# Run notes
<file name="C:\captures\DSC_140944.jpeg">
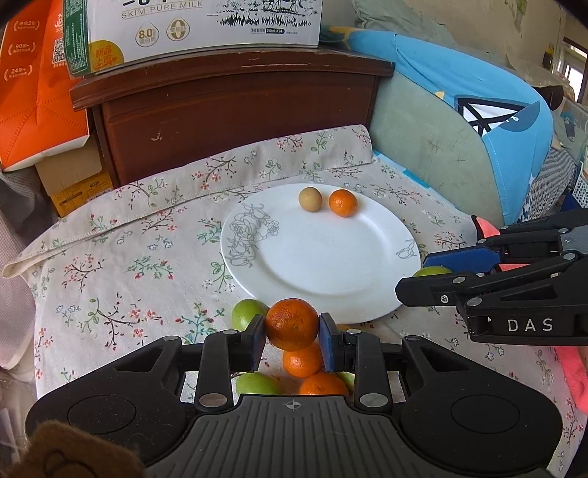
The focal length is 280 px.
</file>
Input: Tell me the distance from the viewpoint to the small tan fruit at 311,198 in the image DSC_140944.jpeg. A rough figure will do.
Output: 30 centimetres, roughly.
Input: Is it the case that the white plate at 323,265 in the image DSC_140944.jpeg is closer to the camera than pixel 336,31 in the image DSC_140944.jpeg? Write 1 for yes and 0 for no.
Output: 1
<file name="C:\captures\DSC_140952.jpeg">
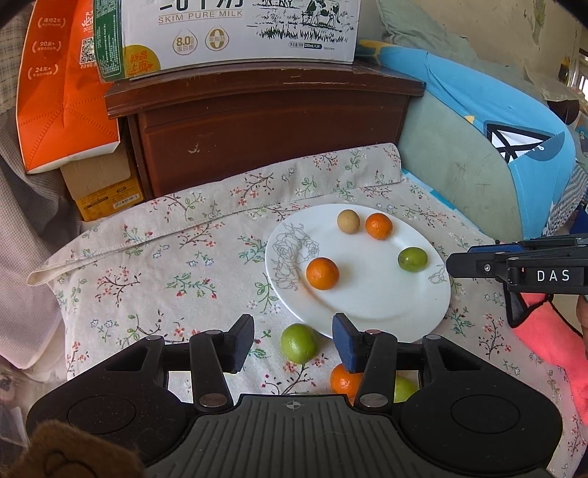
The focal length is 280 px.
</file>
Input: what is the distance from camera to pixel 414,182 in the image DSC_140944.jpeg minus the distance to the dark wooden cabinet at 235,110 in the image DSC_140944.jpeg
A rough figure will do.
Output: About 9 centimetres further away.
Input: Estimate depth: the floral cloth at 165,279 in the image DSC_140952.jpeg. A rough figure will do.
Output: Roughly 26 centimetres from the viewpoint.
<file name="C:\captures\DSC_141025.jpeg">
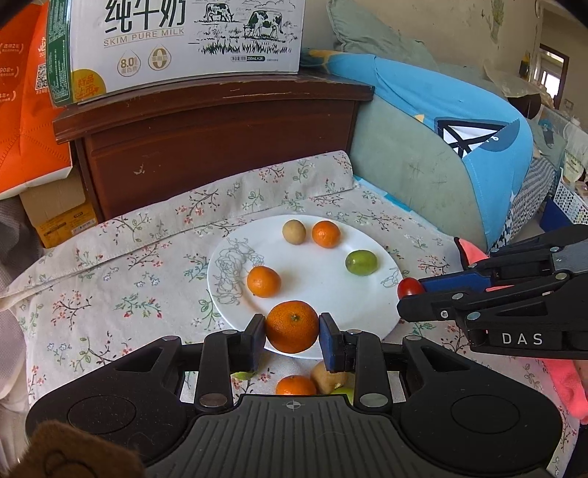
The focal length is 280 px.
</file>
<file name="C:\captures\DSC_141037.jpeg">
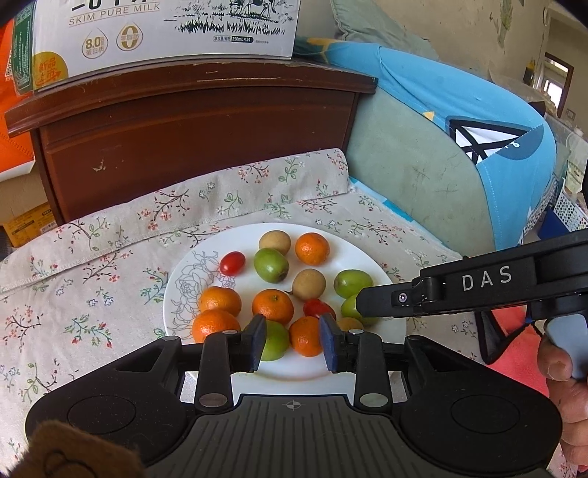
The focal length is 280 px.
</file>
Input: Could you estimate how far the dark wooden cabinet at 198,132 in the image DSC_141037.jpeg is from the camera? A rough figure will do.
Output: That's 28 centimetres.
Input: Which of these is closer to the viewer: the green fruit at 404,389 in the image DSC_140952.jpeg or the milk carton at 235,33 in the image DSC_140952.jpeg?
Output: The green fruit, it seems.
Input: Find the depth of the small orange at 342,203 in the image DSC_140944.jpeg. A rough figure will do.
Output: Maybe 30 centimetres.
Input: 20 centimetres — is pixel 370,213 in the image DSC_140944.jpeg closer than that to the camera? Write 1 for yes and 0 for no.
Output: 0
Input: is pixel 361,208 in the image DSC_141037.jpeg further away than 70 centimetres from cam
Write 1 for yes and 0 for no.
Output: 0
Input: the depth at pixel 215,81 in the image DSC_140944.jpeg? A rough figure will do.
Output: Somewhere near 28 centimetres.
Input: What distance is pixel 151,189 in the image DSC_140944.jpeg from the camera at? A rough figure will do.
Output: The camera is 29 centimetres from pixel 151,189 in the image DSC_140944.jpeg.
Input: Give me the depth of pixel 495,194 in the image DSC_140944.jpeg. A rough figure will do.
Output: Approximately 32 centimetres.
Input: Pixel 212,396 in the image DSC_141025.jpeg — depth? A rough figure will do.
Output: Approximately 6 centimetres.
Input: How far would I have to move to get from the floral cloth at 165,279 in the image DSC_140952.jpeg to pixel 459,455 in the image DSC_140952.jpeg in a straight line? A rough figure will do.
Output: Around 28 centimetres, point to point.
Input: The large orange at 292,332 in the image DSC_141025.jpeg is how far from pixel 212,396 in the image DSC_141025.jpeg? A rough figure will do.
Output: Roughly 8 centimetres in a straight line.
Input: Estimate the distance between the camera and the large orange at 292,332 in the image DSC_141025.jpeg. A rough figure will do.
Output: It's about 14 centimetres away.
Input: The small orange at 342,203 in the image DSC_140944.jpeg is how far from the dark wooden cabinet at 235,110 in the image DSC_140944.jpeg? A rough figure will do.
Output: The distance is about 19 centimetres.
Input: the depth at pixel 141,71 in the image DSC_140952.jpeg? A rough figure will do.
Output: 23 centimetres or so.
